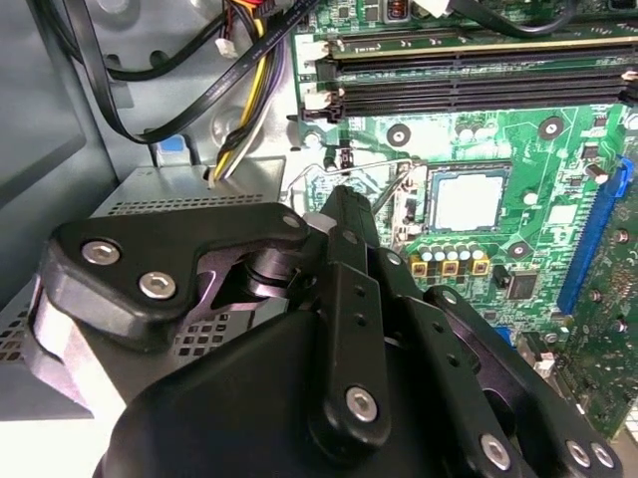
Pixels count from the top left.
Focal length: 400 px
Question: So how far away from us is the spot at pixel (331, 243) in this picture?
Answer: 0.115 m.

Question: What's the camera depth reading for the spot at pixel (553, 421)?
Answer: 0.083 m.

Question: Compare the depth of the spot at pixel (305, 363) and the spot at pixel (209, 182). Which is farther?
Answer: The spot at pixel (209, 182).

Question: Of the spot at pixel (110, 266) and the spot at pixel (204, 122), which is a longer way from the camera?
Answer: The spot at pixel (204, 122).

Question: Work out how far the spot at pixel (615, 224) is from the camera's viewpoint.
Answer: 0.204 m.

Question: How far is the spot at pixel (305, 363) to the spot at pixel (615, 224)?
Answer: 0.207 m.

